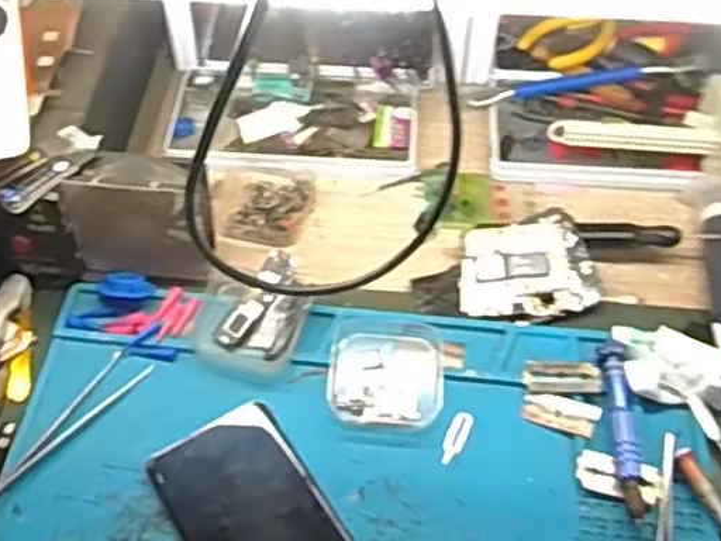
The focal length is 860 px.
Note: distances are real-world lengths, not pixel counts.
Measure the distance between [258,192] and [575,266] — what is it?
8.24 inches

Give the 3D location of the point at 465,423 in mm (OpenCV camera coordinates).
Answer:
(57, 85, 488)

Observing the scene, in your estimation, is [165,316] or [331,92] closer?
[165,316]

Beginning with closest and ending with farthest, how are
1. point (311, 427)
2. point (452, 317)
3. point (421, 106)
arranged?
point (311, 427)
point (452, 317)
point (421, 106)

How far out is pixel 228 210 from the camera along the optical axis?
59.6cm

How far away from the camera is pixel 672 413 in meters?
0.494

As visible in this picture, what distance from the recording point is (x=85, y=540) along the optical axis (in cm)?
44.5

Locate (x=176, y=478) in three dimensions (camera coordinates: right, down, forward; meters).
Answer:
(-0.098, 0.110, 0.454)

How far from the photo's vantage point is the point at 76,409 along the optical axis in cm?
48.8

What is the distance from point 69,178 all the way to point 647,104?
1.330 ft

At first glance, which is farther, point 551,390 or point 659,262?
point 659,262

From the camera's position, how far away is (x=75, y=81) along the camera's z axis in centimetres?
53.1

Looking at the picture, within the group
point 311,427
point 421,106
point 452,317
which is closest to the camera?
point 311,427

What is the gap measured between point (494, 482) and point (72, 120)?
326 millimetres

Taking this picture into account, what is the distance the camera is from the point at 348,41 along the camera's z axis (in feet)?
2.215

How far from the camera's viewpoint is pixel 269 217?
1.883 feet

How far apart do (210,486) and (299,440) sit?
5.5cm

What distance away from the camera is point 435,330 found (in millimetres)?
519

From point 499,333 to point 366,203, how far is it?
0.448ft

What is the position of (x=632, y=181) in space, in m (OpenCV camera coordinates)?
(0.182, -0.061, 0.593)

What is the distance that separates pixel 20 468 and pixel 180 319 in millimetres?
123

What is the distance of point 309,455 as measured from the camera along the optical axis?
47.3 centimetres

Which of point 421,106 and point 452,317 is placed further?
point 421,106
